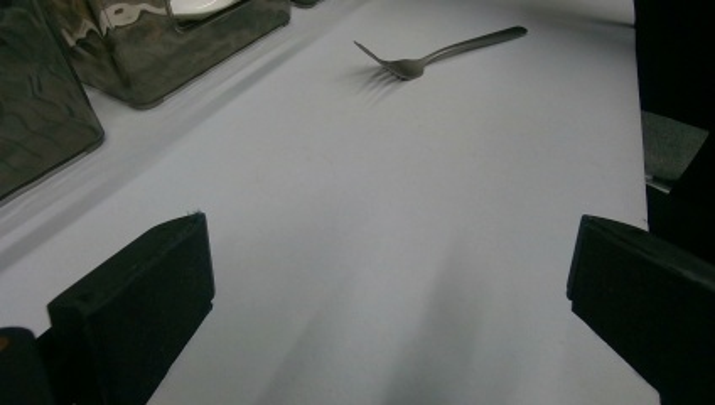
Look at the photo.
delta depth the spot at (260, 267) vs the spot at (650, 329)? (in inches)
3.2 inches
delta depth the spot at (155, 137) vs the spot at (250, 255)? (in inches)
1.5 inches
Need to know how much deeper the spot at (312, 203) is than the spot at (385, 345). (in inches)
1.6 inches
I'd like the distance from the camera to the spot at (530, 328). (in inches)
5.8 inches
